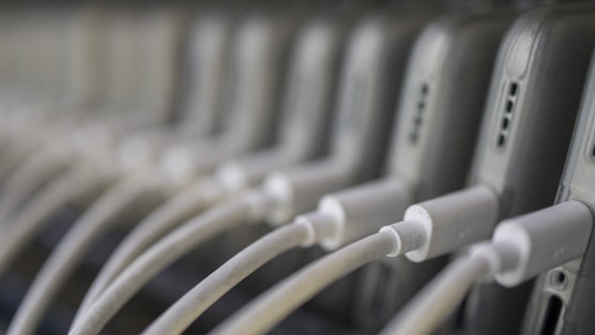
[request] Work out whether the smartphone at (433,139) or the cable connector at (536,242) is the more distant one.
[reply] smartphone
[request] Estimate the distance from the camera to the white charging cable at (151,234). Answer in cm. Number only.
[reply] 19.9
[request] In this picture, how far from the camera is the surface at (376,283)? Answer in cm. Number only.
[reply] 21.7
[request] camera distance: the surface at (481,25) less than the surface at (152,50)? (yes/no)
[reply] yes
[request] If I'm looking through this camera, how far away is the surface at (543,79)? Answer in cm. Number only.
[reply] 17.5
